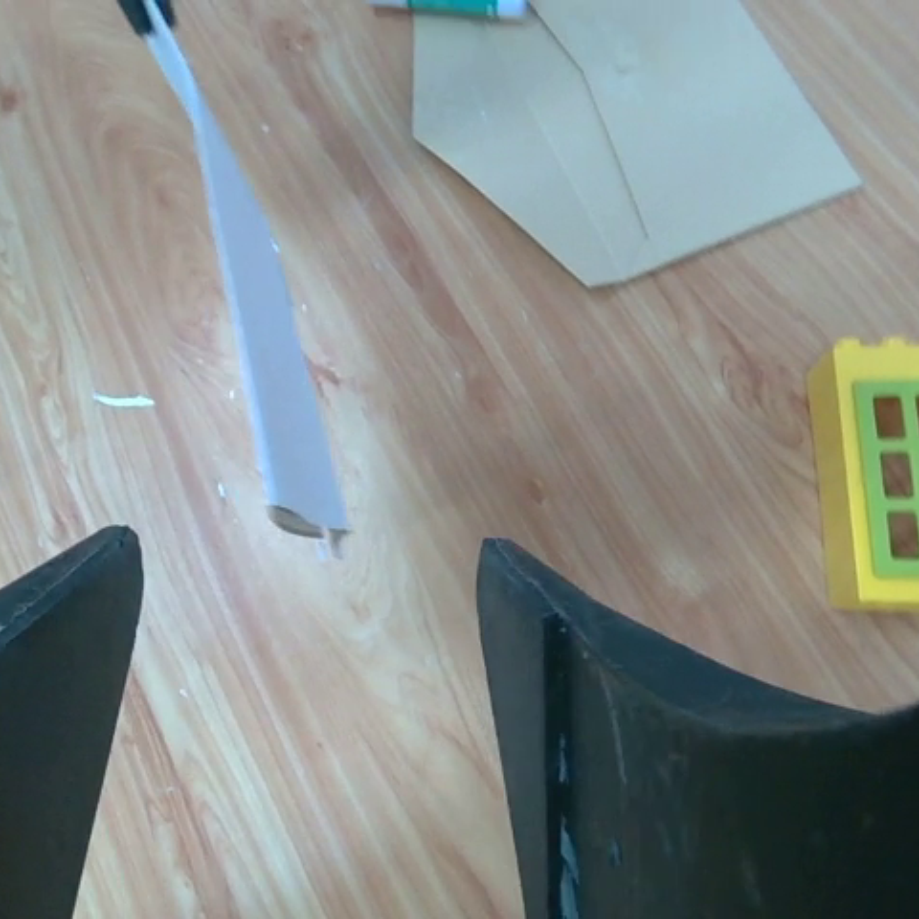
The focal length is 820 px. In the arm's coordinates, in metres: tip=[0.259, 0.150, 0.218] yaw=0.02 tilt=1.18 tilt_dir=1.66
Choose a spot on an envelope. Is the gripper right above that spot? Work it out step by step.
Envelope: at (619, 115)
Spot straight below the gripper: (412, 639)
Error right in the image ≈ 0.108 m
Error up in the image ≈ 0.240 m
Image right, in the arm's axes = (cos(yaw), sin(yaw)) = (cos(0.02), sin(0.02)) = (1.000, 0.020)
Image up, in the arm's axes = (-sin(yaw), cos(yaw)) = (-0.020, 1.000)
Move = error right * image right + error up * image up = 0.108 * (1.000, 0.020) + 0.240 * (-0.020, 1.000) = (0.103, 0.242) m
New position = tip + move = (0.259, 0.150) + (0.103, 0.242) = (0.362, 0.392) m
Distance to move = sqrt(0.103^2 + 0.242^2) = 0.263 m
Lined up (within 0.02 m)? 0.263 >= 0.02, so no
